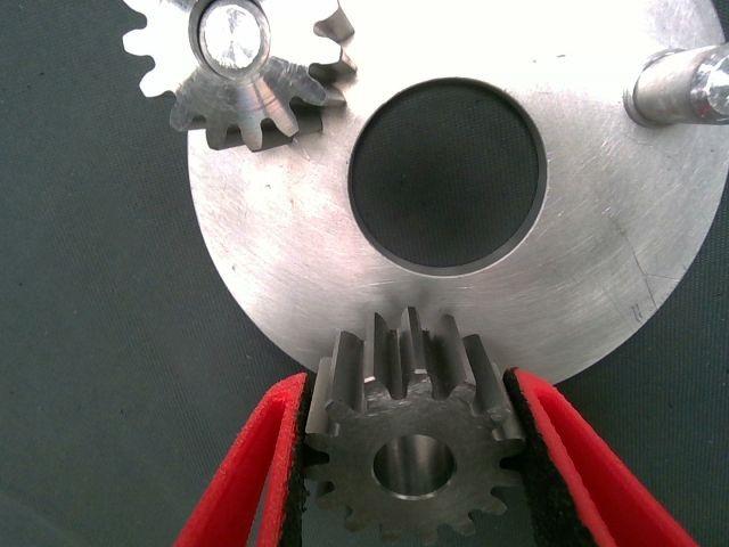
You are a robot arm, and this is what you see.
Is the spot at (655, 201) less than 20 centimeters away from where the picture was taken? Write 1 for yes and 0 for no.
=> 1
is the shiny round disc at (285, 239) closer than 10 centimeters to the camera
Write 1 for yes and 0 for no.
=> 0
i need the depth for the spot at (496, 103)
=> ~11.0 centimeters
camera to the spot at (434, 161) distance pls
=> ~11.6 centimeters
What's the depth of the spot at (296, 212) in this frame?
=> ~11.9 centimeters
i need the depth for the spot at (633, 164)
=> ~10.8 centimeters
